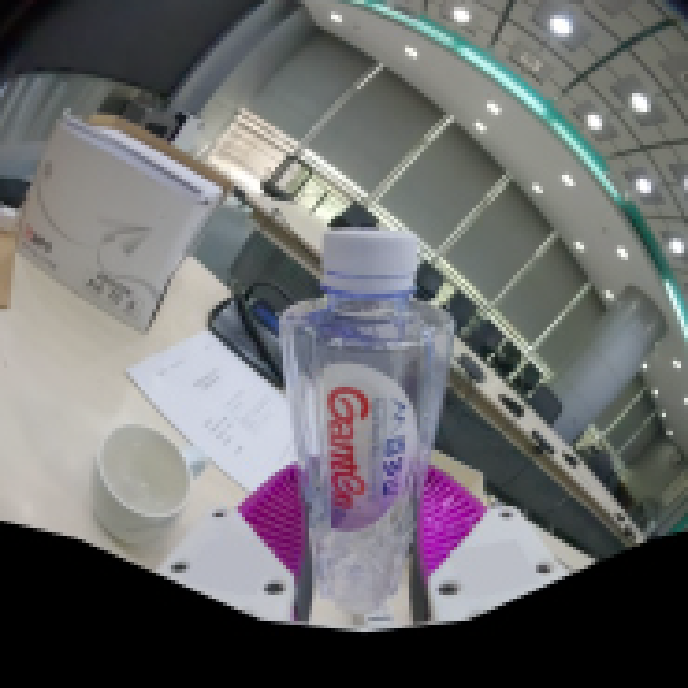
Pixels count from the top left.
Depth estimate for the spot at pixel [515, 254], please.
Around 481.7cm
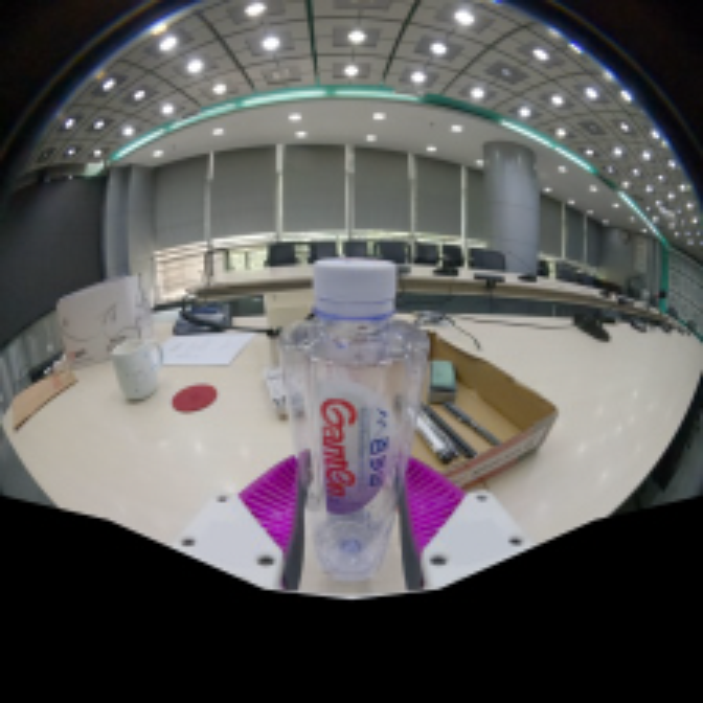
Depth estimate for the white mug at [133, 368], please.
Around 37.1cm
